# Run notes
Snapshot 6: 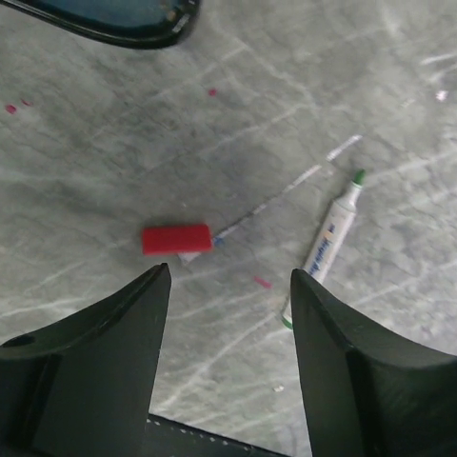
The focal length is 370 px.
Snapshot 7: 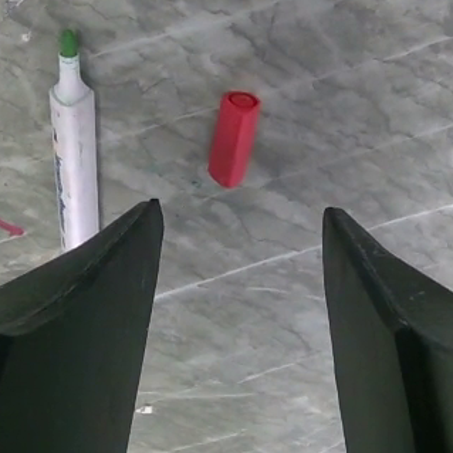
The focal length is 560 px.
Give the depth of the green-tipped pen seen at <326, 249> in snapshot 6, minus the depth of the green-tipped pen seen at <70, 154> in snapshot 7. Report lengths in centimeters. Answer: 3.1 centimeters
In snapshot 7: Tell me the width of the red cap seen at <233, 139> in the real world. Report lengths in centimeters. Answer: ~1.3 centimeters
